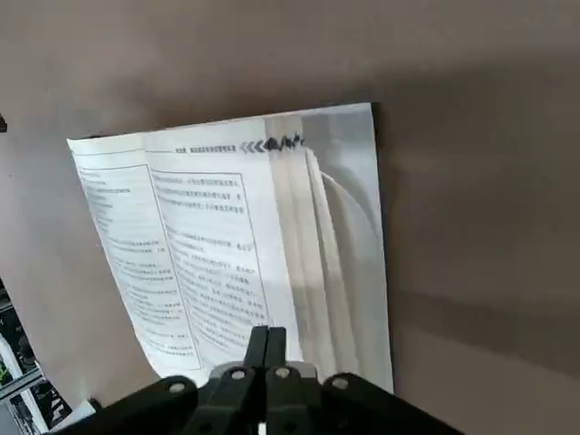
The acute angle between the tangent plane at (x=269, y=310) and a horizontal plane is 3 degrees.
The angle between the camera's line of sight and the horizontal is 45 degrees.
